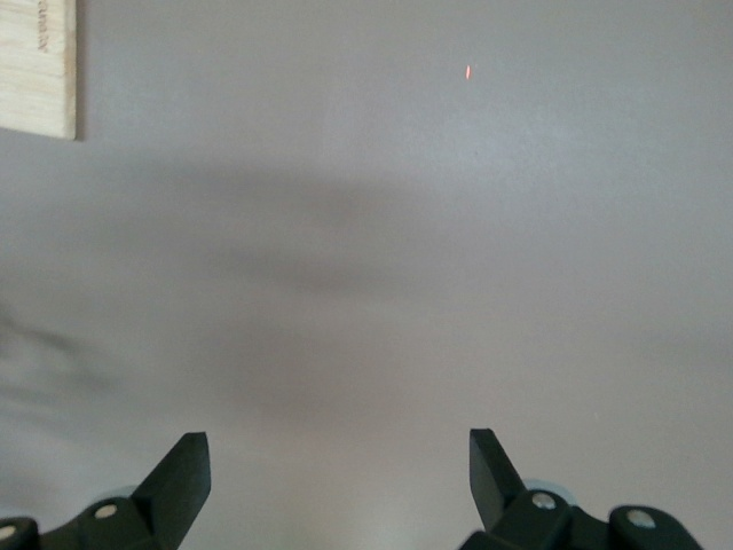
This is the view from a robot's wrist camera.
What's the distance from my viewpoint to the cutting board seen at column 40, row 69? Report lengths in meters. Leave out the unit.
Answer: 0.475
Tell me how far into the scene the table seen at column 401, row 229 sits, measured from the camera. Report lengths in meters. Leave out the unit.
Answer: 0.491
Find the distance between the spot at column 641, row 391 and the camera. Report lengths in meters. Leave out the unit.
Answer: 0.511
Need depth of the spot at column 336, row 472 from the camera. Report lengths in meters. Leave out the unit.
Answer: 0.576
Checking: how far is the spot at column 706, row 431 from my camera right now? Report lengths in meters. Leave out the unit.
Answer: 0.516
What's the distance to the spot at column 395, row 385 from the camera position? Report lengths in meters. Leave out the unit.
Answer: 0.537
